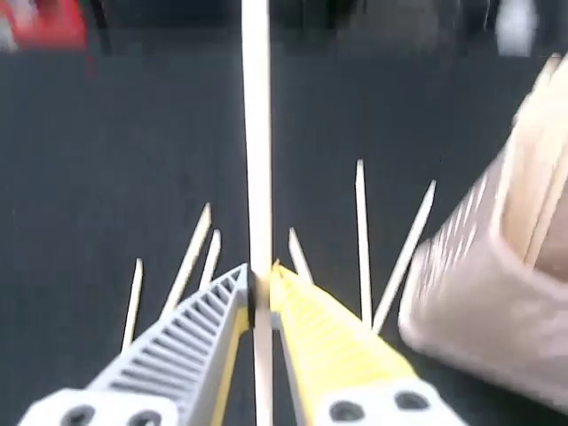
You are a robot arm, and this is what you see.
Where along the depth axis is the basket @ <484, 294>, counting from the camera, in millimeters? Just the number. 196
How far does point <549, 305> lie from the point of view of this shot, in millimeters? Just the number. 171
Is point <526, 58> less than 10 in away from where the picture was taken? No
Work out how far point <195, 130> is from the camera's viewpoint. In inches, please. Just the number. 14.5
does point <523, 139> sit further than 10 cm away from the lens Yes
